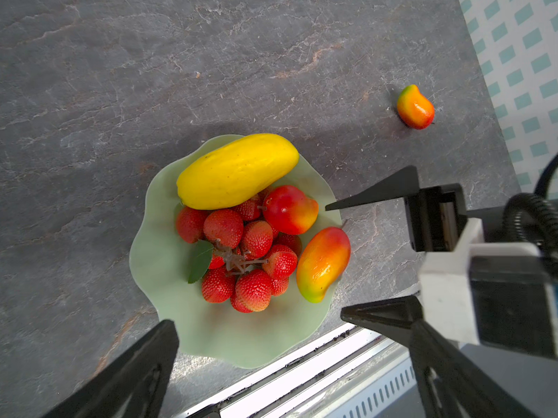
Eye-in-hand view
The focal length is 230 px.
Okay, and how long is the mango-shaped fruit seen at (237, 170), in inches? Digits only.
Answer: 4.7
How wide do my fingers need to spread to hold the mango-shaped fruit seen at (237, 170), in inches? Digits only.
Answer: 2.0
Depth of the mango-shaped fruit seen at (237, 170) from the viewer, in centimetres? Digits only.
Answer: 21.7
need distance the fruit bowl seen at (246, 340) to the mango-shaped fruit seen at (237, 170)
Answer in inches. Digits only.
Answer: 6.5
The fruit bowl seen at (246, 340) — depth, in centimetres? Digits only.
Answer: 24.5
